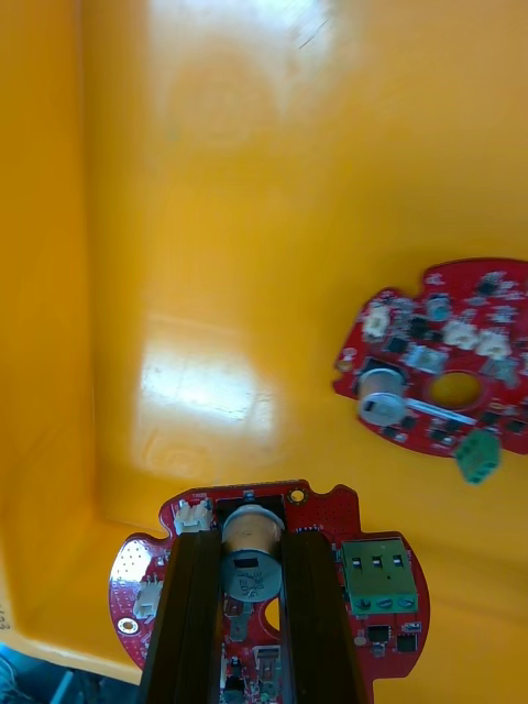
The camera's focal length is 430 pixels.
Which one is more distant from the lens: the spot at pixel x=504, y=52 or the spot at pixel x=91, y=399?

Probably the spot at pixel x=91, y=399.

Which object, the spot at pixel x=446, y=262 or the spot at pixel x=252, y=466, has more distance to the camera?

I think the spot at pixel x=252, y=466.

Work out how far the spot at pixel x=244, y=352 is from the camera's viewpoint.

180 mm.

